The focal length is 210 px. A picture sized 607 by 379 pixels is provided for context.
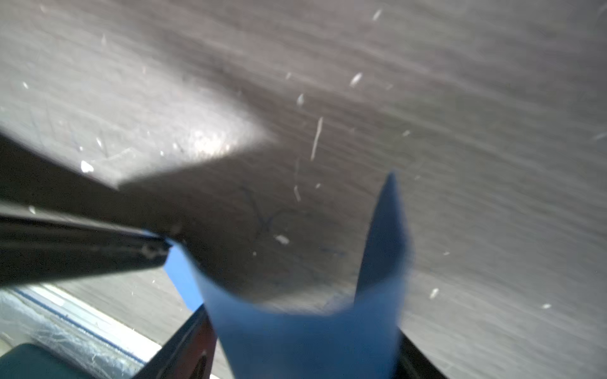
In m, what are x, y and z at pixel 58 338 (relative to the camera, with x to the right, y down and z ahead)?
(-0.374, 0.218, 0.335)

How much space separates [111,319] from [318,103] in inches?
12.97

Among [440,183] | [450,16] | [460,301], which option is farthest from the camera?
[460,301]

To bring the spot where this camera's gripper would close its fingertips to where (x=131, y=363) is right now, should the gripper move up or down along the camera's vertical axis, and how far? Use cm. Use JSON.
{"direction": "down", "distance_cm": 17.2}

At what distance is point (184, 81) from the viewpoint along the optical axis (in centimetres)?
9.4

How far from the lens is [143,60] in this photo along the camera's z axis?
9.5 cm

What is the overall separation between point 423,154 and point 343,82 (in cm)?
3.9

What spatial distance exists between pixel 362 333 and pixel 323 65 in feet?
0.272

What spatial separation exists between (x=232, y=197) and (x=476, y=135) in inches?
4.26

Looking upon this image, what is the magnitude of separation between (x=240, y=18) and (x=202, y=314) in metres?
0.105

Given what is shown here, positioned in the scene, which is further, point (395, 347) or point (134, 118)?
point (134, 118)

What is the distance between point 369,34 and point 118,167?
15.2 centimetres

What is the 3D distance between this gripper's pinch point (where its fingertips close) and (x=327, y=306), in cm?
4.5

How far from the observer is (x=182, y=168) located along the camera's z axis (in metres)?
0.117

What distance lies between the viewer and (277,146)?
9.6cm

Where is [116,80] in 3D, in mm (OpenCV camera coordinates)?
(-87, -50, 104)

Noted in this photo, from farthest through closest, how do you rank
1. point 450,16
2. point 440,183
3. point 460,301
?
point 460,301 > point 440,183 > point 450,16

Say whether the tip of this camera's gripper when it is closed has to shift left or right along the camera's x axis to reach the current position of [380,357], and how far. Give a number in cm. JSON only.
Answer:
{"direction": "right", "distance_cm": 2.4}

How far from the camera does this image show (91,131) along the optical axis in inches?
4.90

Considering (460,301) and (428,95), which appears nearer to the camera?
(428,95)

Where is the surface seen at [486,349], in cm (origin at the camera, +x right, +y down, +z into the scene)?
(10.0, 7.8, 11.1)

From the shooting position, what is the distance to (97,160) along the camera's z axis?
135mm

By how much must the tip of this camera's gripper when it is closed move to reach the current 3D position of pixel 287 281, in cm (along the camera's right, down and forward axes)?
(-0.5, 0.3, 3.8)

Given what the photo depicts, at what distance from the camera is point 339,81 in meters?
0.077

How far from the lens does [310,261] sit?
0.396ft

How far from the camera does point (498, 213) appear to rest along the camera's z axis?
0.081m
